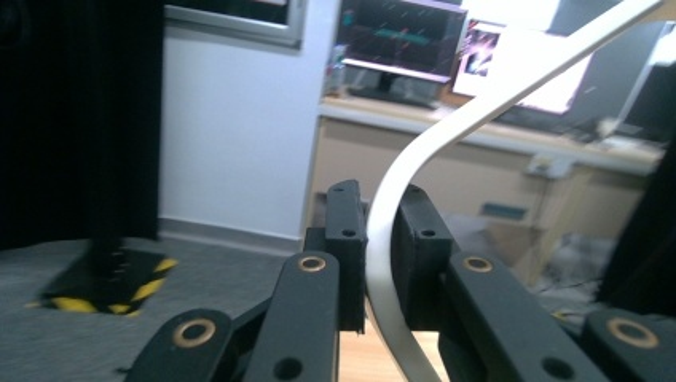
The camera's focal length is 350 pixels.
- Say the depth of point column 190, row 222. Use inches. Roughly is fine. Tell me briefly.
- Point column 190, row 222 appears at a camera distance of 63in.
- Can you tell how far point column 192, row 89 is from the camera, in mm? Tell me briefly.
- Point column 192, row 89 is at a depth of 1361mm.
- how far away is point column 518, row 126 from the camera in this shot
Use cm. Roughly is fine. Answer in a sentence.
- Along the camera's viewing axis, point column 518, row 126 is 166cm out.
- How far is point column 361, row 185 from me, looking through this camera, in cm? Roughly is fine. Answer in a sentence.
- In this image, the depth of point column 361, row 185 is roughly 157cm.
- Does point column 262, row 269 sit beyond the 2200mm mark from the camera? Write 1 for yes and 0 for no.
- 0
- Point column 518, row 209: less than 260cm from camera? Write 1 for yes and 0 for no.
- 1
